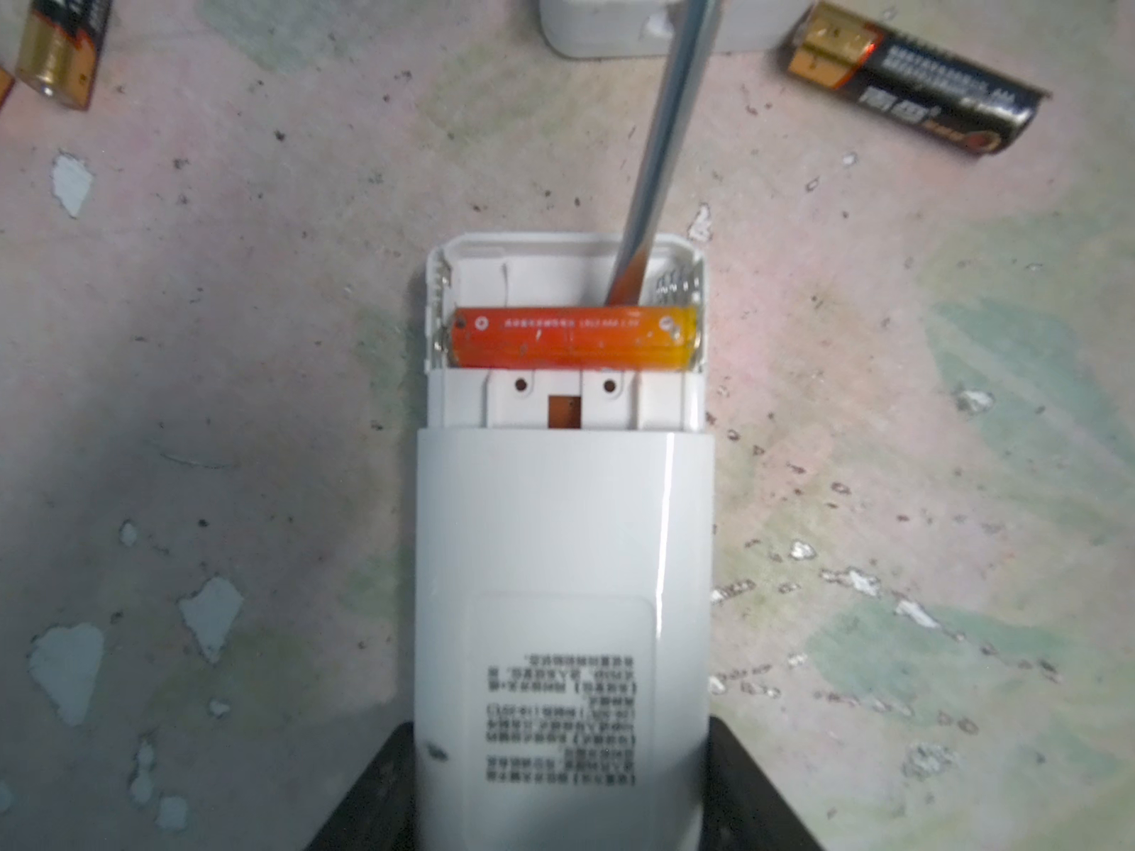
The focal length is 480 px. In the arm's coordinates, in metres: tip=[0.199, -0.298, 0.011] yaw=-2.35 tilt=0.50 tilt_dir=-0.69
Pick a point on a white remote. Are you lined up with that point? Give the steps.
White remote: pixel (565, 562)
Spot straight below the gripper: (551, 741)
Error right in the image ≈ 0.003 m
Error up in the image ≈ 0.034 m
Image right, in the arm's axes = (cos(yaw), sin(yaw)) = (cos(-2.35), sin(-2.35)) = (-0.703, -0.711)
Image up, in the arm's axes = (-sin(yaw), cos(yaw)) = (0.711, -0.703)
Move = error right × image right + error up × image up = 0.003 × (-0.703, -0.711) + 0.034 × (0.711, -0.703) = (0.022, -0.026) m
New position = tip + move = (0.199, -0.298) + (0.022, -0.026) = (0.221, -0.324) m
Length of the move = √(0.022² + (-0.026)²) = 0.034 m
Lined up (within 0.02 m)? 0.034 ≥ 0.02, so no
